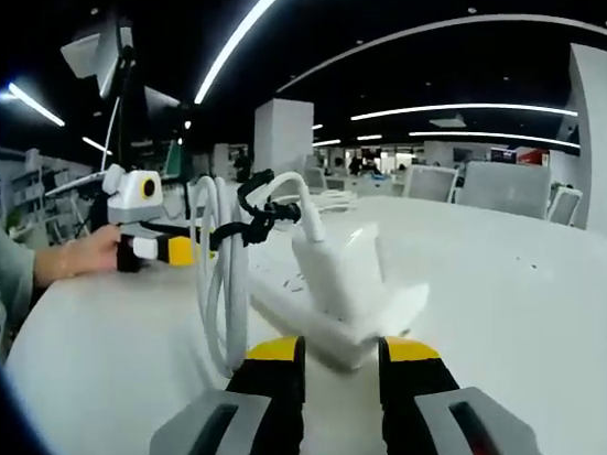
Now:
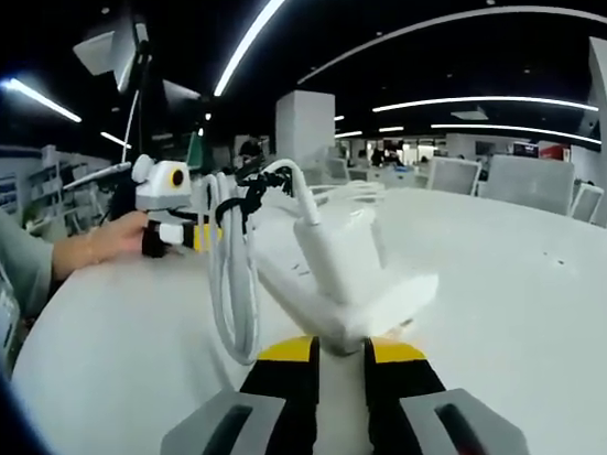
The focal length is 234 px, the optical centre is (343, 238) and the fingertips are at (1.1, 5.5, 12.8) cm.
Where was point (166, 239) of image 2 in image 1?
[140, 254]
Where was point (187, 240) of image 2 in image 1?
[162, 255]
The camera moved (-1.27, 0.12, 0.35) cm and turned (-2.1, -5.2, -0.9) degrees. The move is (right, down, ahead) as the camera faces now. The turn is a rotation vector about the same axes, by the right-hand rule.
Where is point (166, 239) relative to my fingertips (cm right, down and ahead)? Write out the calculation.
Match in image 1: (140, 254)
Lens distortion: too large to triangulate
Depth by eye ≈ 20.4 cm
Right of the camera ≈ -19.4 cm
Down from the camera ≈ 0.1 cm
Offset = (right, down, depth) − fingertips = (-19.4, 0.1, 20.4) − (1.1, 5.5, 12.8) = (-20.5, -5.4, 7.6) cm
If I closed now, would that point be between the fingertips? no
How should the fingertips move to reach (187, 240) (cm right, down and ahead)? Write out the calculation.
Match in image 1: (162, 255)
Lens distortion: too large to triangulate
Depth by eye ≈ 21.1 cm
Right of the camera ≈ -16.7 cm
Down from the camera ≈ 0.2 cm
Offset = (right, down, depth) − fingertips = (-16.7, 0.2, 21.1) − (1.1, 5.5, 12.8) = (-17.8, -5.3, 8.3) cm
If I closed now, would that point be between the fingertips? no
